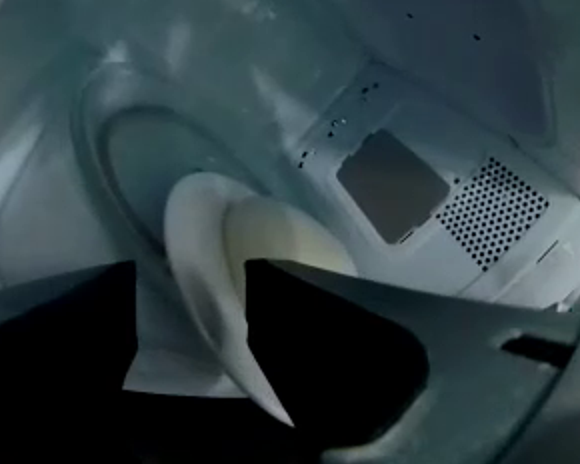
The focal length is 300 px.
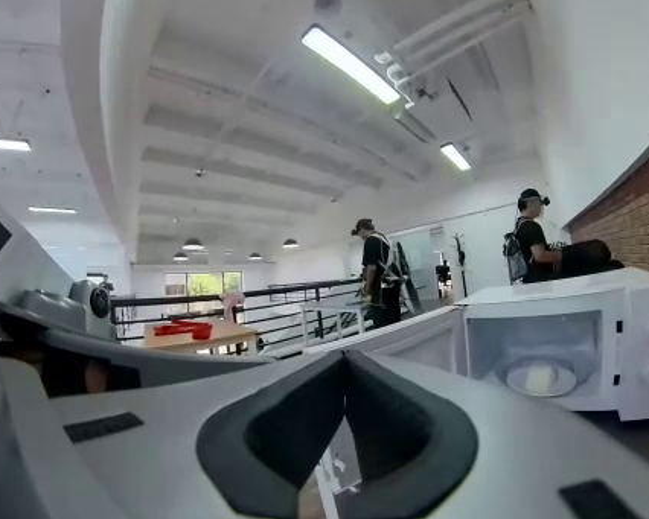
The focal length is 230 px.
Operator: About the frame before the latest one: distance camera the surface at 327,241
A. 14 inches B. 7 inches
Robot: B
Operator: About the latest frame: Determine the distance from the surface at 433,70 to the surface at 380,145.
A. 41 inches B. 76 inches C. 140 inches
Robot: B
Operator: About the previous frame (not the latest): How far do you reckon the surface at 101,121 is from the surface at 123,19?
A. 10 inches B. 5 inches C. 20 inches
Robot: B
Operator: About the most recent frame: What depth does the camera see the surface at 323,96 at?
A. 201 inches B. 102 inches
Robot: B
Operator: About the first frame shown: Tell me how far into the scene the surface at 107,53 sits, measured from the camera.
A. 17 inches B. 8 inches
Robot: B
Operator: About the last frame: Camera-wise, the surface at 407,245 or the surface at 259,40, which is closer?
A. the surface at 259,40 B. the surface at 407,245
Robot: A
